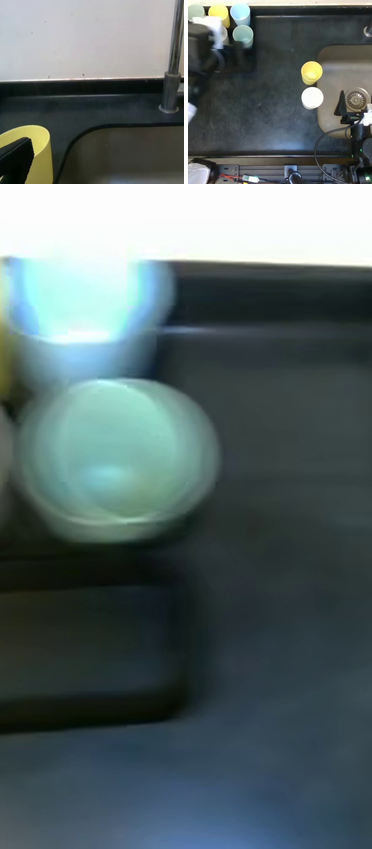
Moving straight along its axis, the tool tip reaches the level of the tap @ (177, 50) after 11.7 inches.
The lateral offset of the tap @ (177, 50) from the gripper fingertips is 4.7 inches to the right.
